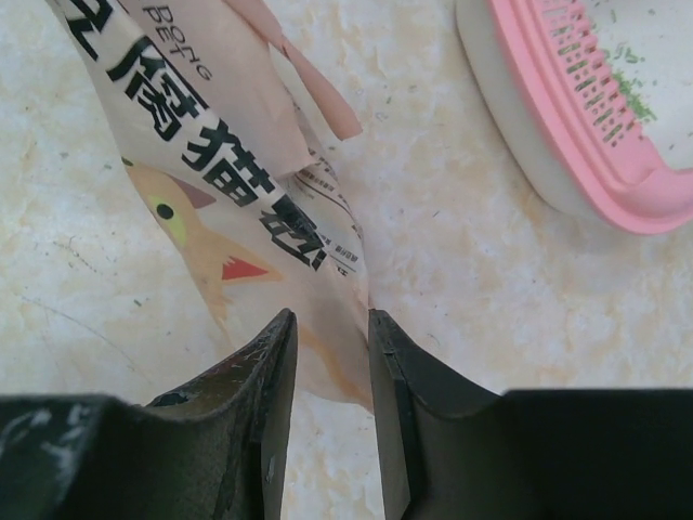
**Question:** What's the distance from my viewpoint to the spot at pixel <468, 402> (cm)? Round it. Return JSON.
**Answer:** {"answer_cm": 7}

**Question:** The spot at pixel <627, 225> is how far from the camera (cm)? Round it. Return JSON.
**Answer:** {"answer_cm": 30}

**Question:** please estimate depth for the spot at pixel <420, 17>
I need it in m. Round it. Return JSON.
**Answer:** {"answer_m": 0.35}

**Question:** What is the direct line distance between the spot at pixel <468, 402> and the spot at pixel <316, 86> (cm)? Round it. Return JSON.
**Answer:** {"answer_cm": 20}

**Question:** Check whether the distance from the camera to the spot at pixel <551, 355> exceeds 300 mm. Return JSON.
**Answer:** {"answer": true}

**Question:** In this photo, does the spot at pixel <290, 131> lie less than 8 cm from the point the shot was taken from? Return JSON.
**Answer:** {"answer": false}

